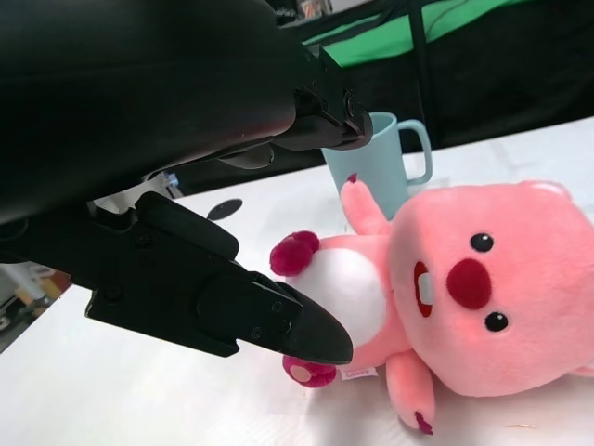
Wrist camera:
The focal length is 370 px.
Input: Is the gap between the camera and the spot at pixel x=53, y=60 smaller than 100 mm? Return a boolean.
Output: true
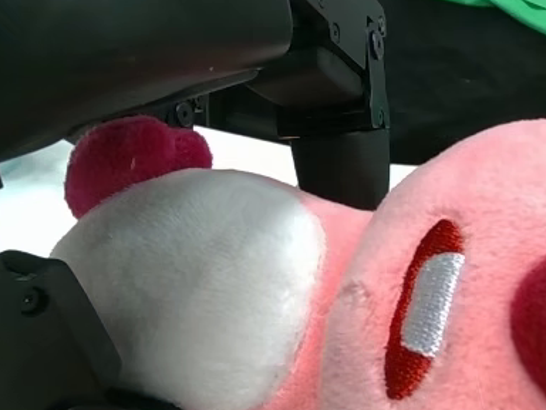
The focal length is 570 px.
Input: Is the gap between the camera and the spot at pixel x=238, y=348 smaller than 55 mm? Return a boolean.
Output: false
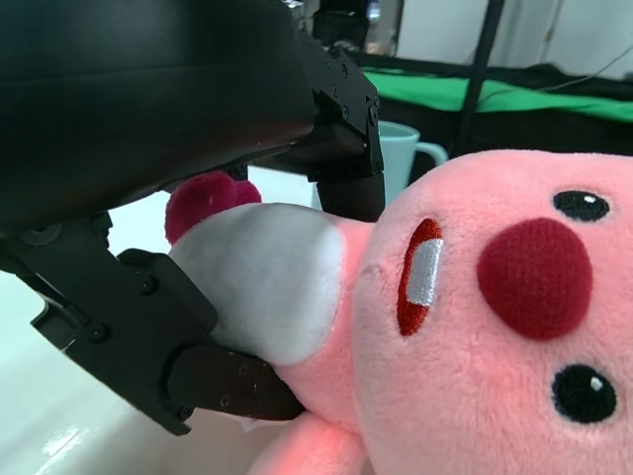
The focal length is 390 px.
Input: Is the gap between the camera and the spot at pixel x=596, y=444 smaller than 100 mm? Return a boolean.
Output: true
